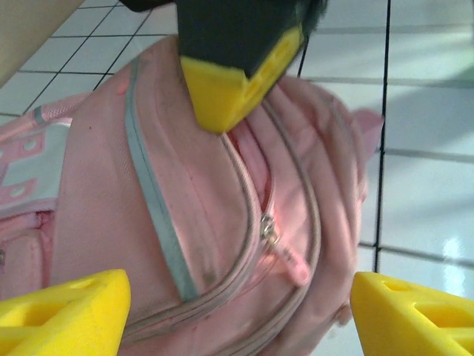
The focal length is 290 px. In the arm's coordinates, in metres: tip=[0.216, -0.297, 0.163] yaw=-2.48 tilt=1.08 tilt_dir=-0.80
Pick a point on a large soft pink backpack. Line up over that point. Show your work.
Large soft pink backpack: pixel (231, 230)
Going straight down, the gripper lands at: (266, 321)
Offset right in the picture ≈ -0.013 m
Offset up in the picture ≈ 0.040 m
Picture right, in the arm's axes = (cos(yaw), sin(yaw)) = (cos(-2.48), sin(-2.48)) = (-0.789, -0.614)
Picture up, in the arm's axes = (-sin(yaw), cos(yaw)) = (0.614, -0.789)
Move = offset right * picture right + offset up * picture up = -0.013 * (-0.789, -0.614) + 0.040 * (0.614, -0.789) = (0.035, -0.024) m
Goal = tip + move = (0.216, -0.297) + (0.035, -0.024) = (0.251, -0.321) m
Length of the move = sqrt(0.035^2 + (-0.024)^2) = 0.042 m
Already lined up (within 0.02 m)? 0.042 >= 0.02, so no
